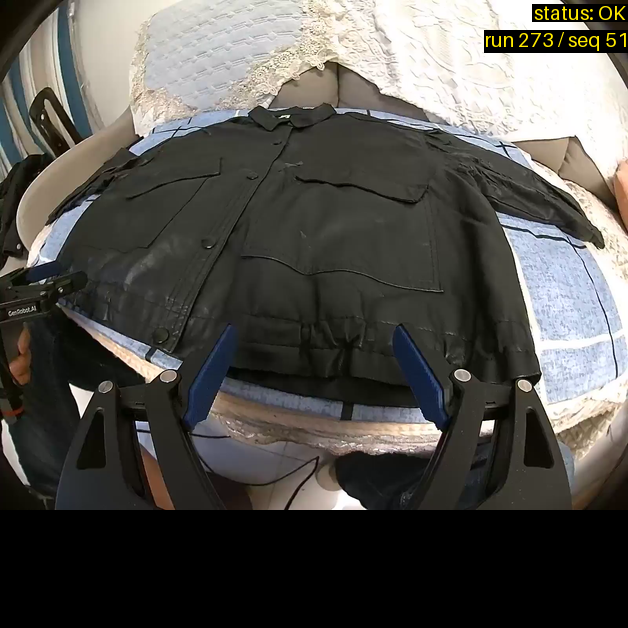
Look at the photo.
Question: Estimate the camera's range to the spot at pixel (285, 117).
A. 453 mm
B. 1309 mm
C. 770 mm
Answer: A.

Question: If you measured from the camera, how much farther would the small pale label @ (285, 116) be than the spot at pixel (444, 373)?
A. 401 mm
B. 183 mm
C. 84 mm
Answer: A.

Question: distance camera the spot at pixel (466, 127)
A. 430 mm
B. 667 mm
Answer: A.

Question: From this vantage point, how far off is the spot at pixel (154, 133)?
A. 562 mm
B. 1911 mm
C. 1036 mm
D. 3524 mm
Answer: A.

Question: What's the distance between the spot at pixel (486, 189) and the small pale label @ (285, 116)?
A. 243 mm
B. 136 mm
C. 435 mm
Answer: C.

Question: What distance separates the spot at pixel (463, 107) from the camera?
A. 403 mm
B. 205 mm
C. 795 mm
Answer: A.

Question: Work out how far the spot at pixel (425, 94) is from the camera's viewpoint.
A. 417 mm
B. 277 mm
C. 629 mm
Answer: A.

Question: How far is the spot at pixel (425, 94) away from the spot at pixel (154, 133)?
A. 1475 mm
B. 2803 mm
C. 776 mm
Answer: C.

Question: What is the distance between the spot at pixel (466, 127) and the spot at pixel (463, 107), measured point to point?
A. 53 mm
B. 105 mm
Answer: A.

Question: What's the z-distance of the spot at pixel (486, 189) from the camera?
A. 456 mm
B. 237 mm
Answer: B.

